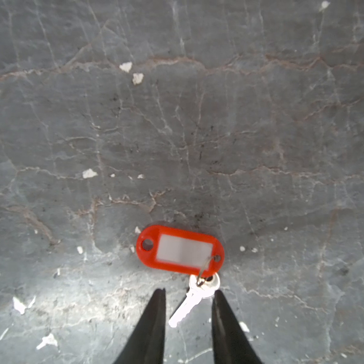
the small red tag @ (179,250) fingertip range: 2.5 centimetres.
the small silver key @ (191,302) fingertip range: 2.9 centimetres.
